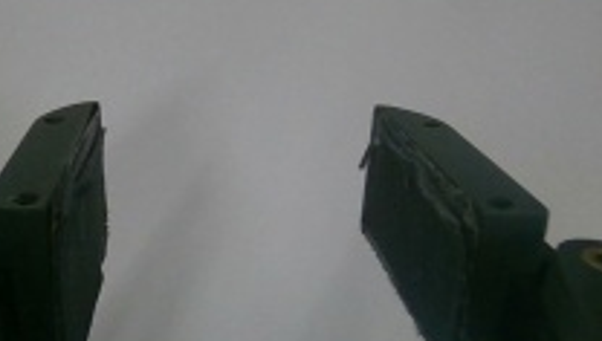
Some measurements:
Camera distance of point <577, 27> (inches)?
approximately 8.9 inches

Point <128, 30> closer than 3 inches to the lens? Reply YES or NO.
NO

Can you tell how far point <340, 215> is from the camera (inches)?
approximately 6.9 inches

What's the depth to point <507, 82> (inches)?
approximately 8.2 inches

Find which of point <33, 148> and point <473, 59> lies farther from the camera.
point <473, 59>

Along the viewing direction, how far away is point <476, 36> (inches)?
approximately 8.3 inches

